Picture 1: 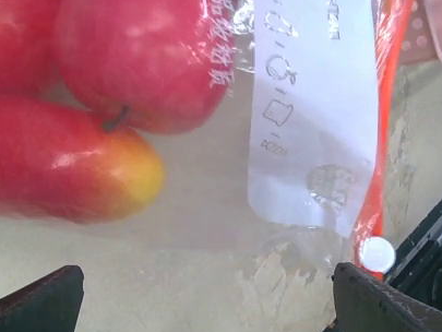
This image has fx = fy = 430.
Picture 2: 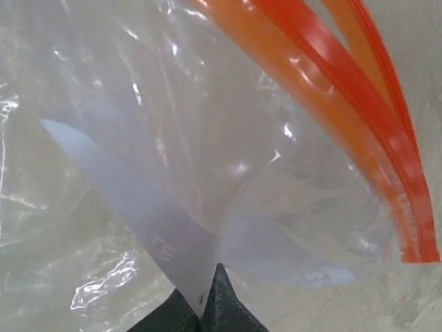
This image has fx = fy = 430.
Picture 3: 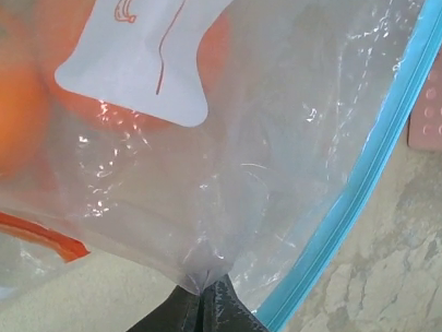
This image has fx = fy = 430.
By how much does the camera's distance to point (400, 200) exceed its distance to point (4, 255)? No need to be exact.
0.15 meters
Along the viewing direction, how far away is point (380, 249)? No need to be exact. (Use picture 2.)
0.20 meters
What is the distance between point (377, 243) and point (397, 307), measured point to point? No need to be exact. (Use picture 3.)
0.07 meters
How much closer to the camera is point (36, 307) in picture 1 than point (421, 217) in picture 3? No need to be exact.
0.29 meters
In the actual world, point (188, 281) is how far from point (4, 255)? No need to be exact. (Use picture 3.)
0.15 meters
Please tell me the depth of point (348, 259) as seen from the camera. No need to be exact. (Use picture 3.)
0.35 meters
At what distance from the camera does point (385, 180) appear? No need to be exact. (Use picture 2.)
0.19 meters
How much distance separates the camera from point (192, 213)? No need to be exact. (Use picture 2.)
0.19 meters
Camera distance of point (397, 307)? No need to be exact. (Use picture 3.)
0.39 meters
